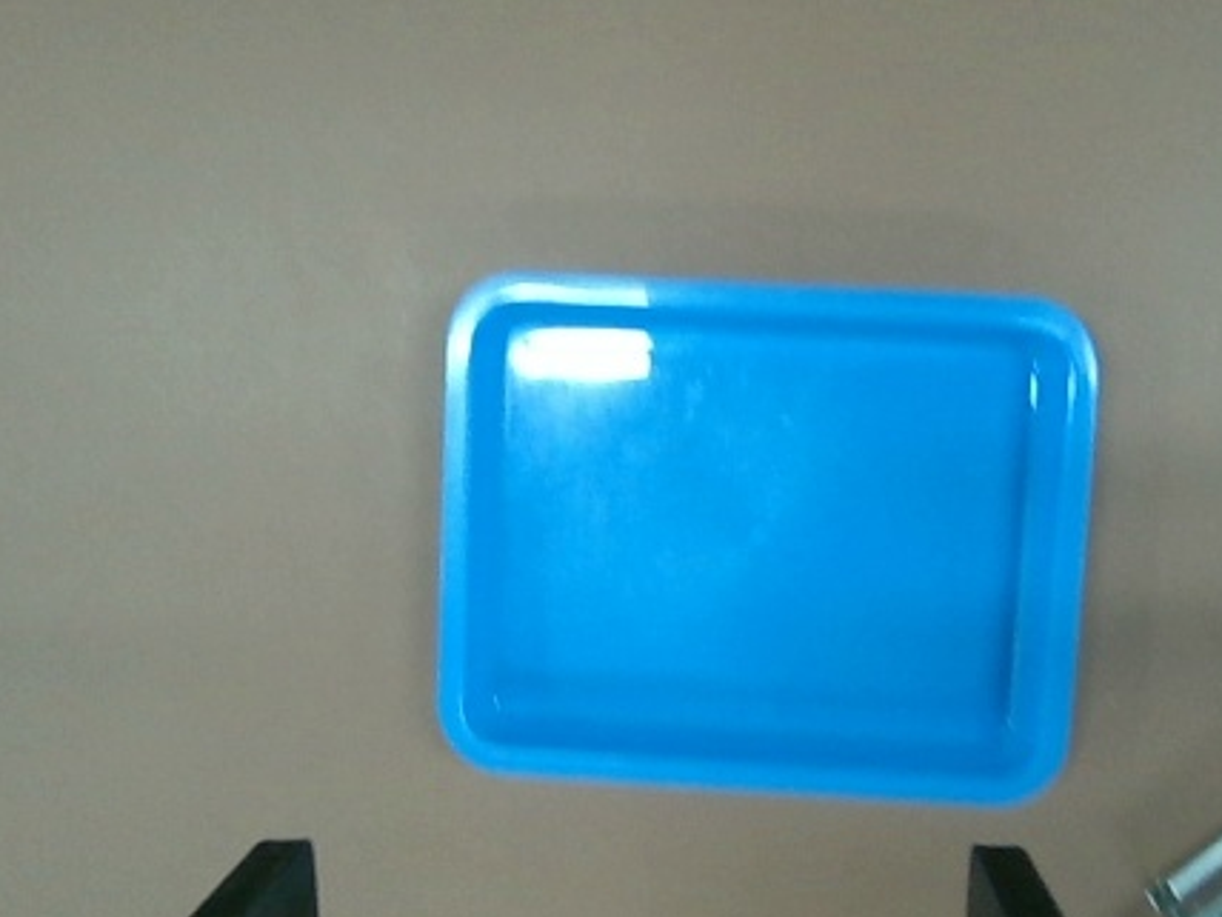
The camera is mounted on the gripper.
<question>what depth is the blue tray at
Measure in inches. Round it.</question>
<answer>24 inches</answer>
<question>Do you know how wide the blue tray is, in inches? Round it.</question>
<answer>13 inches</answer>
